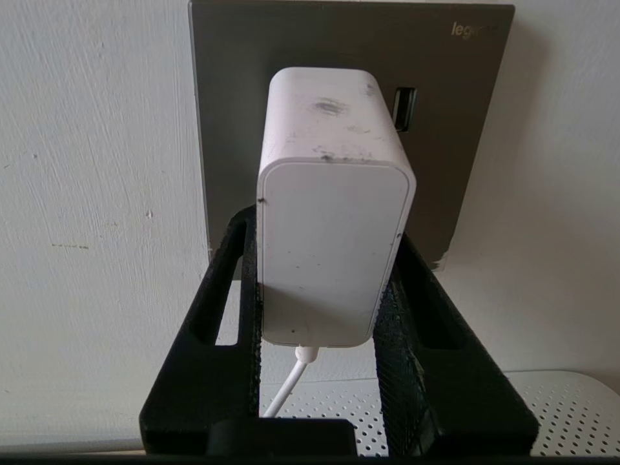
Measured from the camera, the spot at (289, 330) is 109 mm away.
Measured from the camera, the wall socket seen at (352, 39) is 116 mm away.
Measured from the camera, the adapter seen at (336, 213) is 88 mm away.
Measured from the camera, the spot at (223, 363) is 74 mm away.
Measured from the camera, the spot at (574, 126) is 151 mm away.
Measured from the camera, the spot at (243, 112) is 122 mm away.
